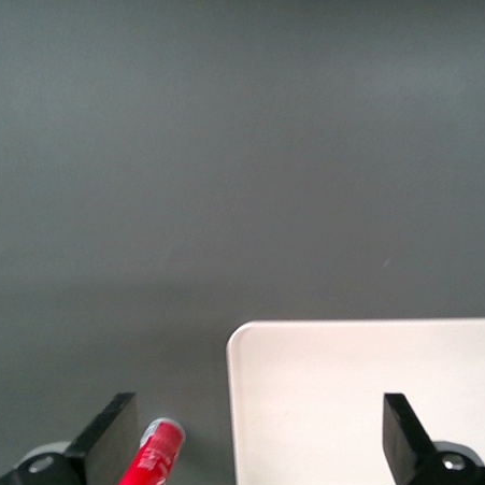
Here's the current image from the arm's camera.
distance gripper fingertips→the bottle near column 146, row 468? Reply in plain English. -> From the end effector fingertips to the bottle near column 146, row 468 it is 38.8 cm.
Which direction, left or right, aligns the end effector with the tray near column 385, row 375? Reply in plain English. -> From the hand's current position, the tray near column 385, row 375 is to the right.
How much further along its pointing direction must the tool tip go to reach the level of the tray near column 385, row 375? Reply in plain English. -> In the pointing direction, the distance still to close between the jaws and the tray near column 385, row 375 is 35.0 cm.
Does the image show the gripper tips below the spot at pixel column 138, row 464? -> No.
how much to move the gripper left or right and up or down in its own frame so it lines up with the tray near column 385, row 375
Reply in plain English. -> In the gripper frame, pointing the fingers straight at the tray near column 385, row 375 calls for a shift of 13.7 cm right and 14.0 cm down.
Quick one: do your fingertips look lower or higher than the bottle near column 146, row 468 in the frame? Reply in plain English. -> The fingertips are higher in the frame.
